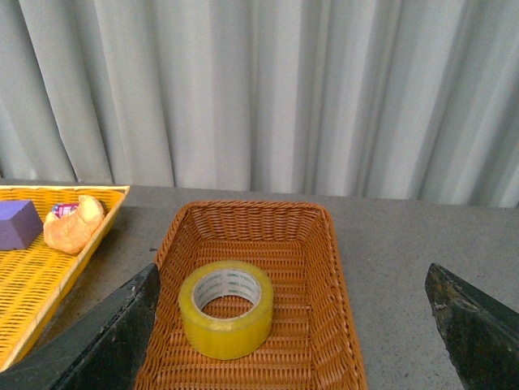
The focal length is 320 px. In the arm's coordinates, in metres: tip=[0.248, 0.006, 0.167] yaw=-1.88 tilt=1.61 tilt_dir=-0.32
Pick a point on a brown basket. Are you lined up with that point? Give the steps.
Brown basket: pixel (310, 351)
Spot straight below the gripper: below the picture
Gap right in the picture ≈ 0.046 m
Gap up in the picture ≈ 0.168 m
Picture right, in the arm's axes = (cos(yaw), sin(yaw)) = (cos(-1.88), sin(-1.88)) = (-0.304, -0.953)
Picture up, in the arm's axes = (-sin(yaw), cos(yaw)) = (0.953, -0.304)
Move = gap right × picture right + gap up × picture up = 0.046 × (-0.304, -0.953) + 0.168 × (0.953, -0.304) = (0.146, -0.095) m
Goal = tip + move = (0.248, 0.006) + (0.146, -0.095) = (0.394, -0.089) m
Length of the move = √(0.146² + (-0.095)²) = 0.174 m
Lined up (within 0.02 m)? 0.174 ≥ 0.02, so no
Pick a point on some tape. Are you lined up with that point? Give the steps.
Tape: pixel (224, 339)
Spot straight below the gripper: below the picture
Gap right in the picture ≈ -0.050 m
Gap up in the picture ≈ 0.153 m
Picture right, in the arm's axes = (cos(yaw), sin(yaw)) = (cos(-1.88), sin(-1.88)) = (-0.304, -0.953)
Picture up, in the arm's axes = (-sin(yaw), cos(yaw)) = (0.953, -0.304)
Move = gap right × picture right + gap up × picture up = -0.050 × (-0.304, -0.953) + 0.153 × (0.953, -0.304) = (0.161, 0.001) m
Goal = tip + move = (0.248, 0.006) + (0.161, 0.001) = (0.409, 0.007) m
Length of the move = √(0.161² + 0.001²) = 0.161 m
Lined up (within 0.02 m)? 0.161 ≥ 0.02, so no
